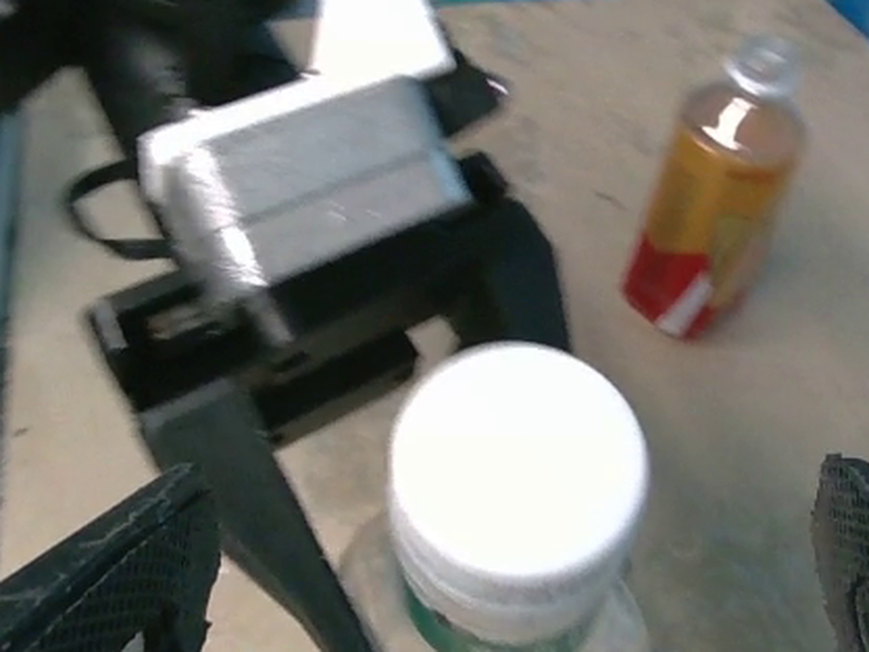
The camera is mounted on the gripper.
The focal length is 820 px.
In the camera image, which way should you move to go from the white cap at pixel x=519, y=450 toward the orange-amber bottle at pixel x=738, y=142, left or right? Right.
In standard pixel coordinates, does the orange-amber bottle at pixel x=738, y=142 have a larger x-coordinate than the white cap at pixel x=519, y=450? Yes.
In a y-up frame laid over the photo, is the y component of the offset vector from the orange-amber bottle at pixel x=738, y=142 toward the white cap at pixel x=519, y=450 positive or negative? Negative.
